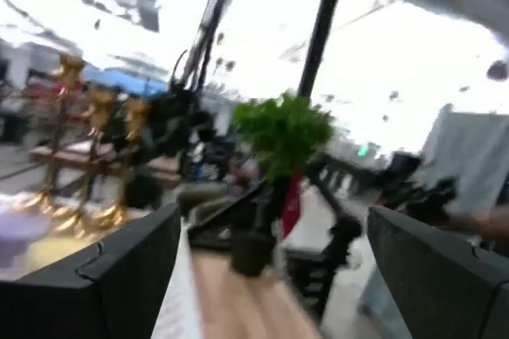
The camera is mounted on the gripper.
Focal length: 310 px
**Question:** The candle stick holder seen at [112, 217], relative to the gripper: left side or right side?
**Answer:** left

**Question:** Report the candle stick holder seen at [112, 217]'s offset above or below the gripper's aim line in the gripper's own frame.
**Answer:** 0.134 m down

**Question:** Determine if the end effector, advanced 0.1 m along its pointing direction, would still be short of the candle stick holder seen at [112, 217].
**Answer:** yes

